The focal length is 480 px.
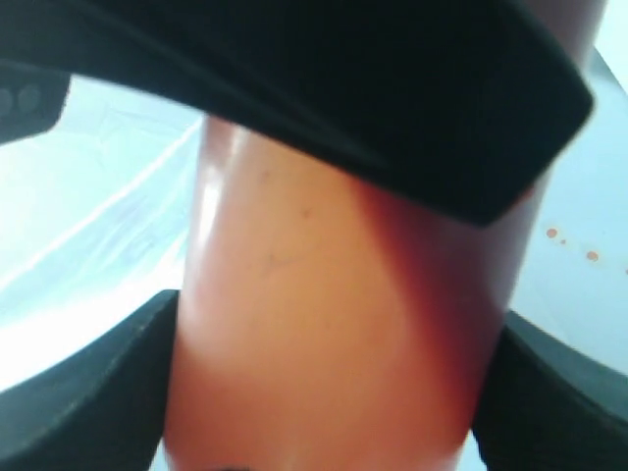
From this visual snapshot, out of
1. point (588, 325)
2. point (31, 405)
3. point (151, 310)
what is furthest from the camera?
point (588, 325)

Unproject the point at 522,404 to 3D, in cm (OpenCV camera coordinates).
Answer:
(3.8, 3.5, 8.9)

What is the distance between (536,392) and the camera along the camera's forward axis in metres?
0.09

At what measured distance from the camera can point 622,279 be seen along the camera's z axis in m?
0.30

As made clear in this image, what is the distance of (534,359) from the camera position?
0.09m

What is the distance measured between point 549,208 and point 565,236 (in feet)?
0.07

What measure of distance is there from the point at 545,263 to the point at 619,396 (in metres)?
0.25

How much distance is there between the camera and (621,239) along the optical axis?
30.8 cm

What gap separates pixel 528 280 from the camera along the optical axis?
0.30 m

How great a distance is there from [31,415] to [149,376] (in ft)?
0.09

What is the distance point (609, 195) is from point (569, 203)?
25 mm

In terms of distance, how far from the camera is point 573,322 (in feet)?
0.95

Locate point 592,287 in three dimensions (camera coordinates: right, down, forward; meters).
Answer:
(0.172, 0.046, 0.300)

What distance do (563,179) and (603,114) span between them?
0.06m

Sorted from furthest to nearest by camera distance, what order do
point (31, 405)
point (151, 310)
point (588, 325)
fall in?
point (588, 325) > point (151, 310) > point (31, 405)

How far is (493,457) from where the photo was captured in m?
0.10

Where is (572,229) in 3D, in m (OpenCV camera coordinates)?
(0.169, 0.010, 0.317)

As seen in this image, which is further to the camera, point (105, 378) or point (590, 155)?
point (590, 155)

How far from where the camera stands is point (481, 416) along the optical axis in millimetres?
102

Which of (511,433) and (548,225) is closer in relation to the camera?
(511,433)

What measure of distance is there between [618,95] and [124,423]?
0.39 m

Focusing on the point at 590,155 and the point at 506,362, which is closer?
the point at 506,362

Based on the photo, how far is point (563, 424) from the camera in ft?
0.26
